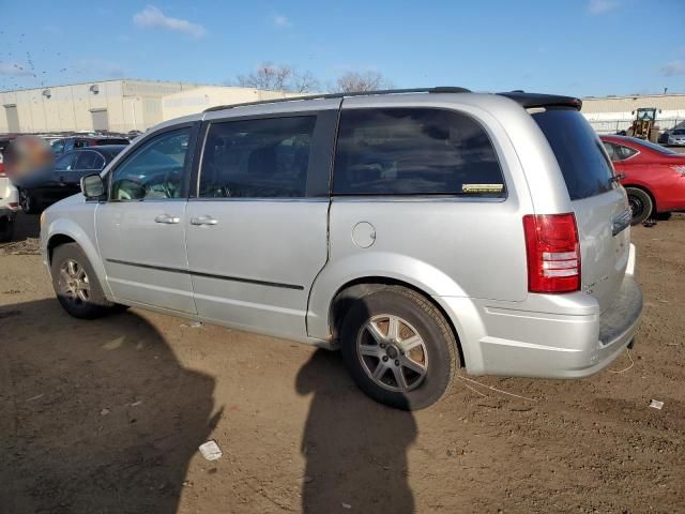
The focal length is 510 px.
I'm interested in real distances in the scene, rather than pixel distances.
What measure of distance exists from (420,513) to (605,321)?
5.07 ft

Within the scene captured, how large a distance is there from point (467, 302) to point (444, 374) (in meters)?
0.49

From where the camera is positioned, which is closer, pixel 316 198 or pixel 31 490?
pixel 31 490

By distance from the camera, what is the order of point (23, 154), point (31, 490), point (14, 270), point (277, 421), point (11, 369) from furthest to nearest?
point (23, 154) > point (14, 270) > point (11, 369) > point (277, 421) > point (31, 490)

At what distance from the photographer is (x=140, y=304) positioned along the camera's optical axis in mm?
4320

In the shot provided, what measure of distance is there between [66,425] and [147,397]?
50cm

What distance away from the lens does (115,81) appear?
63156 millimetres

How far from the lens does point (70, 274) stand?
4.87 metres

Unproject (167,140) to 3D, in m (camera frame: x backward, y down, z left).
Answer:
(-4.13, -0.95, 1.43)

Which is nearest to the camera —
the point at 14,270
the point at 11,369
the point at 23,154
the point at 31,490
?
the point at 31,490

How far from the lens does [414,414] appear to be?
3182 millimetres

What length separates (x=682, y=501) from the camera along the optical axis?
240 centimetres

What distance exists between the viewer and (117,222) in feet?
13.8

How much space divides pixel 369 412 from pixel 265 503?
96 cm

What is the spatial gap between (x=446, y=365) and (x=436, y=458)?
1.69 ft

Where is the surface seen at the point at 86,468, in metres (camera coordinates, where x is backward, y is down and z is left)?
(-2.72, 1.14, 1.38)

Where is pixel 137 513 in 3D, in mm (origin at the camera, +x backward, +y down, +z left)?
(-2385, 1208, 966)

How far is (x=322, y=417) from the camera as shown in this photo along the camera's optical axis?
3.19m

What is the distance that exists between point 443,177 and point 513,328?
0.91 meters

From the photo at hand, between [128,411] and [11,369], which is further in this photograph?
[11,369]

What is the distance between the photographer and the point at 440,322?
292 centimetres

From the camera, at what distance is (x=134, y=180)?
168 inches

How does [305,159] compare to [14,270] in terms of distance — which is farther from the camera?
[14,270]
